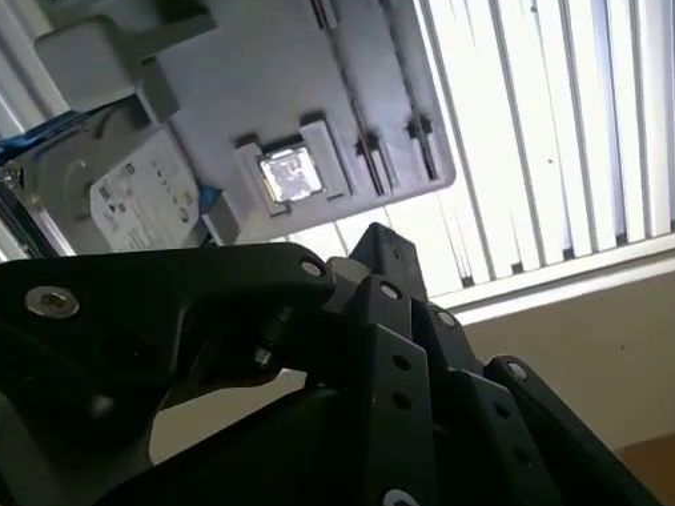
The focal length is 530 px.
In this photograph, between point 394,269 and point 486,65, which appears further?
point 486,65

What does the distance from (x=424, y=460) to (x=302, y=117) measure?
0.30 metres

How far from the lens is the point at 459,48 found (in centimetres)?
32.6

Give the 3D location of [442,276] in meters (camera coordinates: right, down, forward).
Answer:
(0.083, 0.019, 0.410)

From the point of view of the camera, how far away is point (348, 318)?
0.11 m

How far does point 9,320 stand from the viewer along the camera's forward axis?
67 mm

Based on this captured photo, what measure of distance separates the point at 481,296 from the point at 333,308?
328mm

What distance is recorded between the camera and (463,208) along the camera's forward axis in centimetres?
38.0

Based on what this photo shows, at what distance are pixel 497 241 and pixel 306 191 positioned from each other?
14.8cm

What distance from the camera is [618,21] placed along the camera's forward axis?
31.3 cm

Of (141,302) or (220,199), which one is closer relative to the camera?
(141,302)

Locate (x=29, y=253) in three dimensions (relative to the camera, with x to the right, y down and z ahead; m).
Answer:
(-0.134, 0.000, 0.236)

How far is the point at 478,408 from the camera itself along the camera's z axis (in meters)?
0.09

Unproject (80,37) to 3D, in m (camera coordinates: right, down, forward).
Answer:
(-0.094, -0.079, 0.200)

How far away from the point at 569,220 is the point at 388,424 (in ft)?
1.15

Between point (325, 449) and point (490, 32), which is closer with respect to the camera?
point (325, 449)

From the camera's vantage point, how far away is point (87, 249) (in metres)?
0.25

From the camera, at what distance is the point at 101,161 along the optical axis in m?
0.28

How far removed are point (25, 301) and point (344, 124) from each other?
0.958 ft

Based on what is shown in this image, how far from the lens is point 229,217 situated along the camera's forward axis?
0.38 m

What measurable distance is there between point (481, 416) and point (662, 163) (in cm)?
34.8

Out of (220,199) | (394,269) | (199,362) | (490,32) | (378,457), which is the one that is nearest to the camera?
(378,457)

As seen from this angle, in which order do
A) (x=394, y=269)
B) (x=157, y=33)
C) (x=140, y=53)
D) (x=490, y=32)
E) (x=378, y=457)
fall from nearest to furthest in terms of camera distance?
1. (x=378, y=457)
2. (x=394, y=269)
3. (x=140, y=53)
4. (x=157, y=33)
5. (x=490, y=32)
